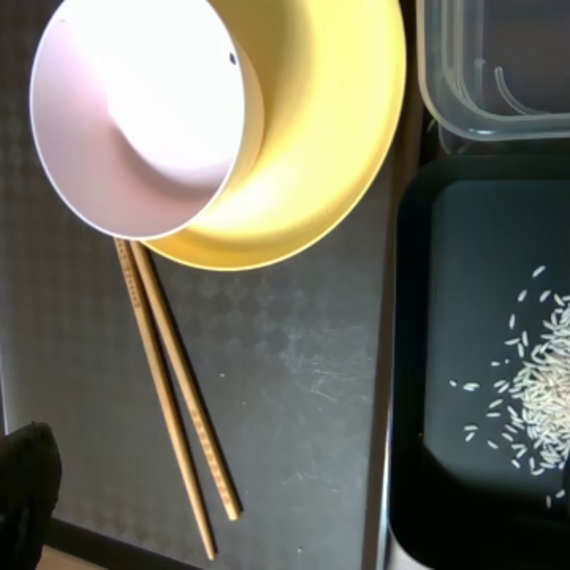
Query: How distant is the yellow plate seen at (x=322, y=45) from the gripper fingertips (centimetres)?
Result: about 21.1 cm
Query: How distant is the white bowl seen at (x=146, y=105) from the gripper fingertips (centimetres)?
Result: about 24.6 cm
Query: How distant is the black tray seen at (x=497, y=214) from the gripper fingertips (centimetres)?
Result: about 17.7 cm
